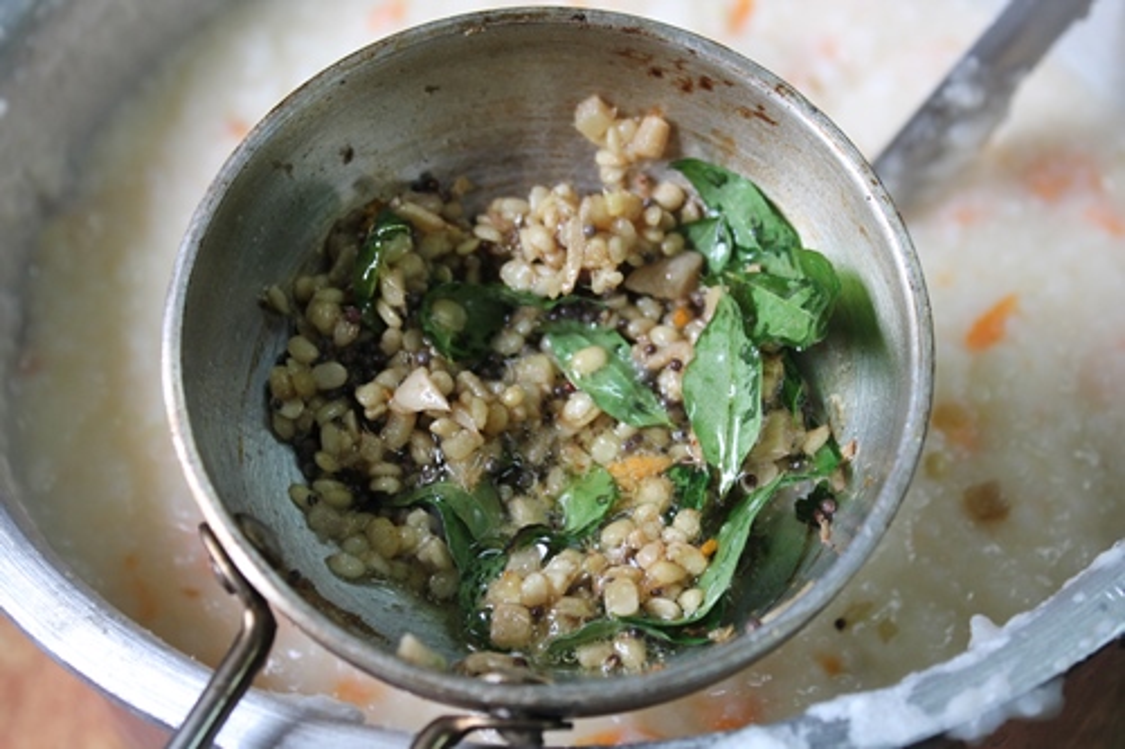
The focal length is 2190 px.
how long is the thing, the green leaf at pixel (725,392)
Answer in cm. roughly 3.1 centimetres
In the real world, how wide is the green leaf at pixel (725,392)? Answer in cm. roughly 1.2 centimetres
